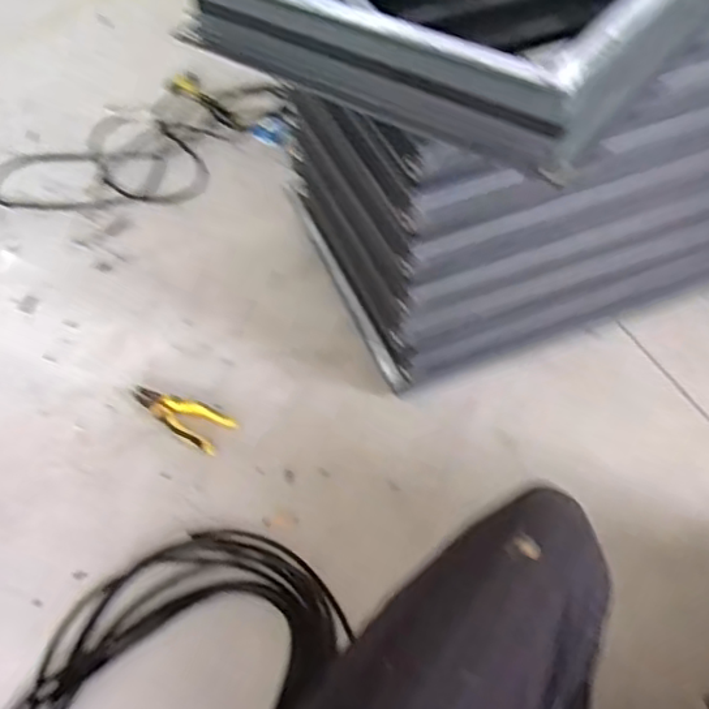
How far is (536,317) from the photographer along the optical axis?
4.092ft

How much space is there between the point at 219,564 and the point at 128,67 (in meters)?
1.361

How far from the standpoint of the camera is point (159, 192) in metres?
1.635

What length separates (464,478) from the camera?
1.135m

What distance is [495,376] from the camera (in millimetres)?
1250

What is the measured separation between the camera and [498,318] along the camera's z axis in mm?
1206

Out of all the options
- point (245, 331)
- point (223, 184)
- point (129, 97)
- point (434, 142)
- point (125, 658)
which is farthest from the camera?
point (129, 97)

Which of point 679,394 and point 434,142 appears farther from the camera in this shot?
point 679,394

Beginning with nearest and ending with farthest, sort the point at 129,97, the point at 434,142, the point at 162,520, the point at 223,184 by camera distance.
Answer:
the point at 434,142 < the point at 162,520 < the point at 223,184 < the point at 129,97

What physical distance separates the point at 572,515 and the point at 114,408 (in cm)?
92.6

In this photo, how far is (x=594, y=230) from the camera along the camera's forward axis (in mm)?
1148

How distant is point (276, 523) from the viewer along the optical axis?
1119mm

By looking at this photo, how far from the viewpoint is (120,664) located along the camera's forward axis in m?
0.999

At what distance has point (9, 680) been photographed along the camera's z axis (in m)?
0.976

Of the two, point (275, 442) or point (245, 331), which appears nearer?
point (275, 442)

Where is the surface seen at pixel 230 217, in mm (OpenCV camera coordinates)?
(-257, -284, 1546)

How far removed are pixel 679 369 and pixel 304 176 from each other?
2.531ft

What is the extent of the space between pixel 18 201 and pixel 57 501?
78.6 cm

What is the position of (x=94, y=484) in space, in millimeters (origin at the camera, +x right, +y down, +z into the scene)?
(-411, 205, 1183)

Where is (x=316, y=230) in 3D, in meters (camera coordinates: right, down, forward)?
(-0.073, -0.235, 1.414)

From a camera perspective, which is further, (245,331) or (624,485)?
(245,331)

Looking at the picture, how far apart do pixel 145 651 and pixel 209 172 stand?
1032 mm

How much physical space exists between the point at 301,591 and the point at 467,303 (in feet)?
1.582
